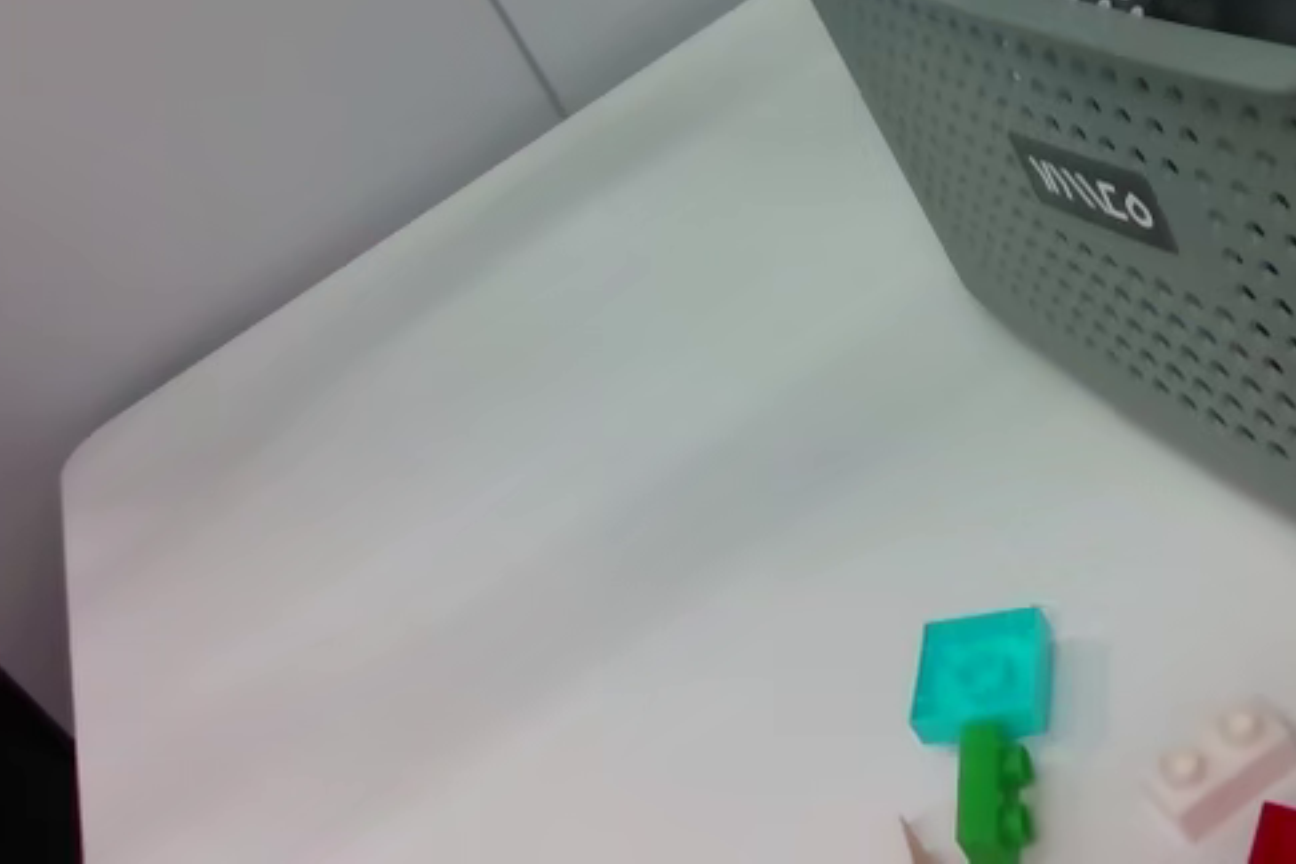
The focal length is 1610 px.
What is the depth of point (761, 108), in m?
0.744
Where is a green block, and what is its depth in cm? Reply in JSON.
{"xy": [993, 798], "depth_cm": 36.1}
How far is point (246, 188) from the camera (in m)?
0.828
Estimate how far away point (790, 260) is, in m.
0.623
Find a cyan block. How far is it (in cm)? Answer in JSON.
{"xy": [985, 678], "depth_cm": 39.8}
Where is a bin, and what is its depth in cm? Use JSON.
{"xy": [1254, 198], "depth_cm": 31.3}
